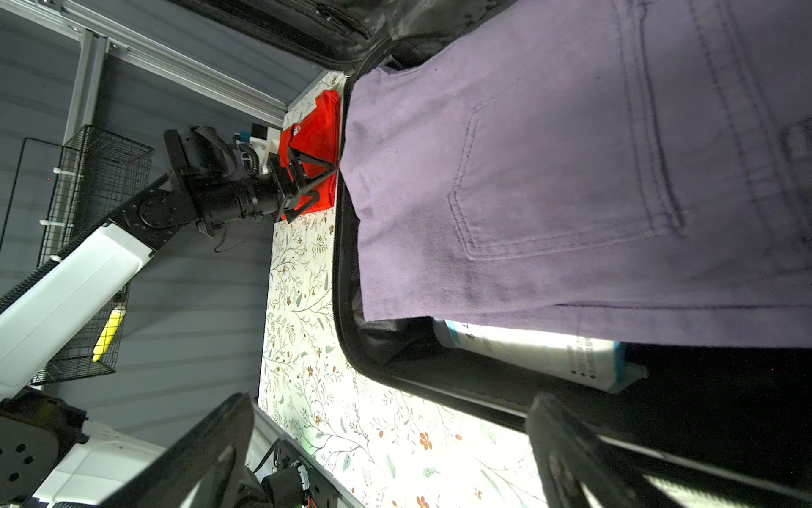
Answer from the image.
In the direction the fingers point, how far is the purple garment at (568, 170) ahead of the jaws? 11.6 cm
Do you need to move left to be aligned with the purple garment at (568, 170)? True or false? False
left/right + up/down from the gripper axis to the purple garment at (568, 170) Right 11.2 cm, up 4.8 cm
